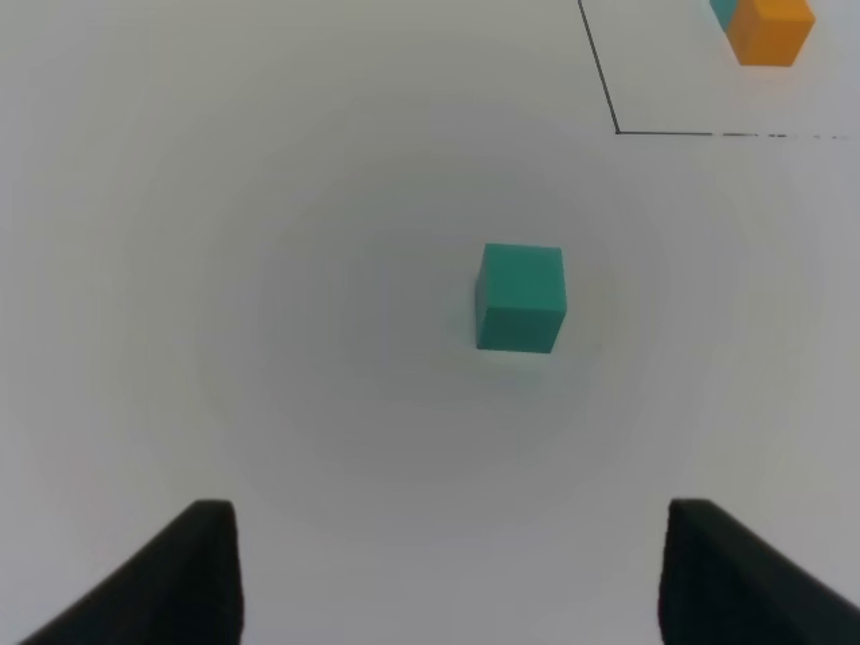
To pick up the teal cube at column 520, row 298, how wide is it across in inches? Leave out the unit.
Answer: 1.8
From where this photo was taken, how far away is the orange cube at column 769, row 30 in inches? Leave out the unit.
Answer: 22.8
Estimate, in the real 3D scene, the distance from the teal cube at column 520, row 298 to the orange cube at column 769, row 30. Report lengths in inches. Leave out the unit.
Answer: 13.1
